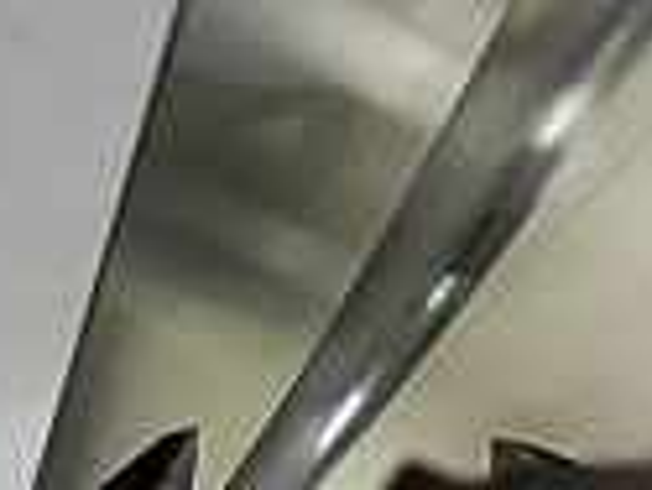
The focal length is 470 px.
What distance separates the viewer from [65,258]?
9.6cm

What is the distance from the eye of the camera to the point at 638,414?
0.869 meters

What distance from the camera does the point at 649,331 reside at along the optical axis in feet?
2.644

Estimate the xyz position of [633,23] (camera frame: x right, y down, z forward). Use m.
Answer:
(0.075, -0.054, 0.123)

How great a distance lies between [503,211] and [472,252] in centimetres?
1.7

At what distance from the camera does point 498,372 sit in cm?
82.6

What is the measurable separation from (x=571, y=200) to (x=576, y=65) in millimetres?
695

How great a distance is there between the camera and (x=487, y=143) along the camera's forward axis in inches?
5.71

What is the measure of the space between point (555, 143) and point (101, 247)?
0.122 m

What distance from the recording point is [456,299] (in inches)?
6.49

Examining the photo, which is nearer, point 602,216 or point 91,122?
point 91,122

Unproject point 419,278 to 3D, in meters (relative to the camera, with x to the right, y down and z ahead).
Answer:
(0.031, 0.011, 0.162)

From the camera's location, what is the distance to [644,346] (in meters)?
0.815

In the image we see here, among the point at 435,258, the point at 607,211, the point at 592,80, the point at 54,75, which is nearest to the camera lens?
the point at 54,75

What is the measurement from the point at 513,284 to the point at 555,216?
0.121m

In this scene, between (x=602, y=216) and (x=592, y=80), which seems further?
(x=602, y=216)

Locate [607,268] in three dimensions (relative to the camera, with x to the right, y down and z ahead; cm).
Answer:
(43.6, 3.7, 77.8)

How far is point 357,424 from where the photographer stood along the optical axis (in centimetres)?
20.0

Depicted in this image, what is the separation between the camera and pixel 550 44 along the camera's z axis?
0.132 m

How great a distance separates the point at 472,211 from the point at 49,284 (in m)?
0.119

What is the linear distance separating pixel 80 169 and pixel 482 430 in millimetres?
915

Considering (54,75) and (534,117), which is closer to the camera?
(54,75)

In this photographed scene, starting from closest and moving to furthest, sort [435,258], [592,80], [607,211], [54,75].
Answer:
[54,75] → [592,80] → [435,258] → [607,211]
